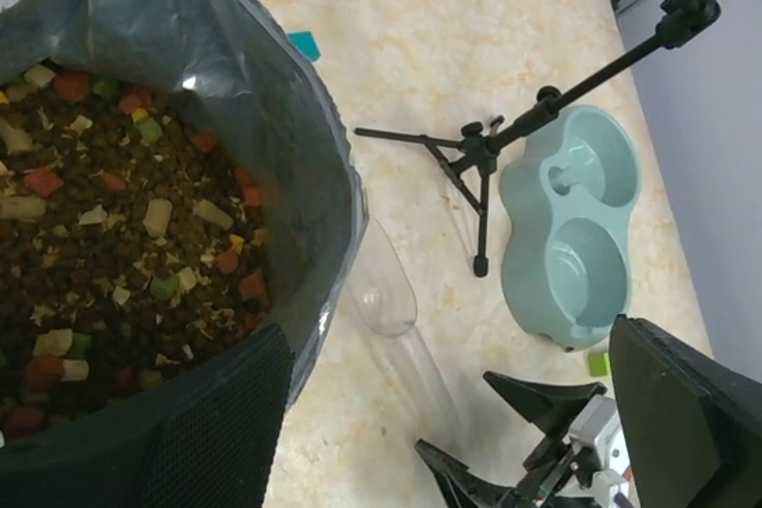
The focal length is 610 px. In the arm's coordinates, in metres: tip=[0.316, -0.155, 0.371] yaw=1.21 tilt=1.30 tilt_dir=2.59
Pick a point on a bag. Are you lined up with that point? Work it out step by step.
Bag: pixel (141, 14)
Going straight down, the gripper lands at: (165, 433)
Offset right in the picture ≈ -0.080 m
Offset up in the picture ≈ 0.140 m
Picture right, in the arm's axes = (cos(yaw), sin(yaw)) = (cos(1.21), sin(1.21)) = (0.353, 0.936)
Picture up, in the arm's axes = (-sin(yaw), cos(yaw)) = (-0.936, 0.353)
Move = offset right * picture right + offset up * picture up = -0.080 * (0.353, 0.936) + 0.140 * (-0.936, 0.353) = (-0.159, -0.025) m
Goal = tip + move = (0.316, -0.155) + (-0.159, -0.025) = (0.157, -0.180) m
Distance to move = sqrt((-0.159)^2 + (-0.025)^2) = 0.161 m
Lined up (within 0.02 m)? 0.161 >= 0.02, so no
